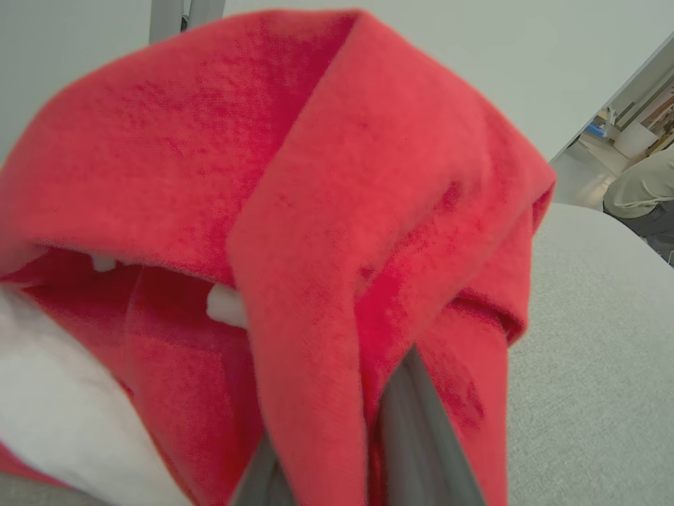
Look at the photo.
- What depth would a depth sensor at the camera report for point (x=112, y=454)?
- Approximately 99 millimeters
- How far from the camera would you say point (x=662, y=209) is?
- Approximately 1406 millimeters
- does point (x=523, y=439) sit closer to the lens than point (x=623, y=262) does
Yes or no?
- Yes
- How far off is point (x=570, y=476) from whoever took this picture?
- Approximately 197 millimeters
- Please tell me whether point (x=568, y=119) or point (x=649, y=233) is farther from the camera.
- Point (x=649, y=233)
